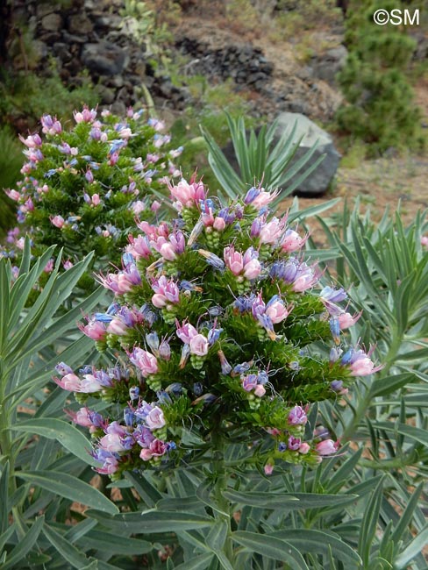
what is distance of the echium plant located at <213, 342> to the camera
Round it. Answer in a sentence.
It's 52 cm away.

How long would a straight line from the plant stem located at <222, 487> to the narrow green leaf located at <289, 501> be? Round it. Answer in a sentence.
It comes to 5 cm.

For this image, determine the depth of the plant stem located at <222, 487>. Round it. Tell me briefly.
Maybe 57 cm.

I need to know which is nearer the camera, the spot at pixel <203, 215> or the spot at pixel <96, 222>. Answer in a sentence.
The spot at pixel <203, 215> sits closer.

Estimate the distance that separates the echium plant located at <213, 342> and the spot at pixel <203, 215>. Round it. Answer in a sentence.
The distance is about 9 cm.

